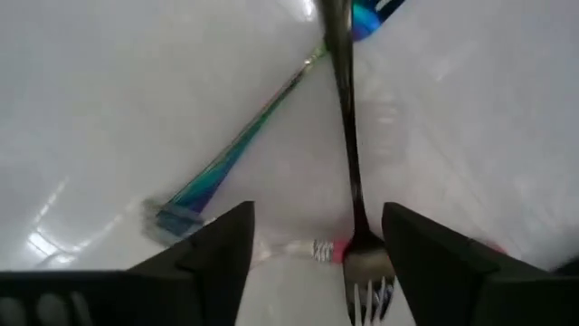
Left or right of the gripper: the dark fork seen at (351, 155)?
right
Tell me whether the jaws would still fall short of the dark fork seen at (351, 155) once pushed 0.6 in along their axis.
Yes.
